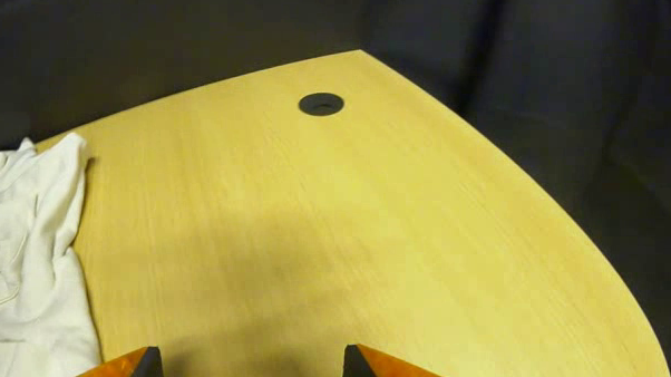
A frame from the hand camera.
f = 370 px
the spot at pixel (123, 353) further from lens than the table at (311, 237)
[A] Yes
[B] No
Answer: B
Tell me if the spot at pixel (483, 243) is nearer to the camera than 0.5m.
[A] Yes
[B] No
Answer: A
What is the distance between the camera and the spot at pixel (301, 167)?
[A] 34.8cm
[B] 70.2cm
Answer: A
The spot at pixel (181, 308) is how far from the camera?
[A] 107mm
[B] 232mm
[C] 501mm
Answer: B
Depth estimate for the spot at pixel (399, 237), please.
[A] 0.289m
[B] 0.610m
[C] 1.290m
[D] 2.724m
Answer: A
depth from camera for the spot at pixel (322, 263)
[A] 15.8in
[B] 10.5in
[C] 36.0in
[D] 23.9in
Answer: B
